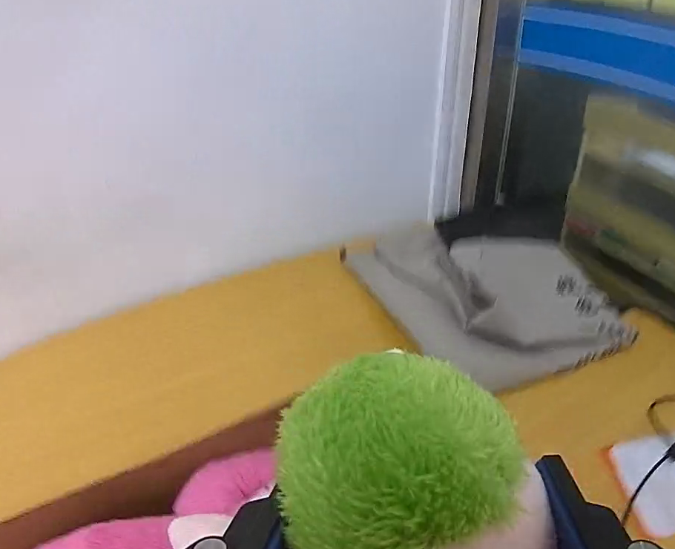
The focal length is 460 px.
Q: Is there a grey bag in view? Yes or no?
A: Yes.
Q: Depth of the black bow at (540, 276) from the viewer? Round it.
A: This image doesn't seem to have a black bow in it.
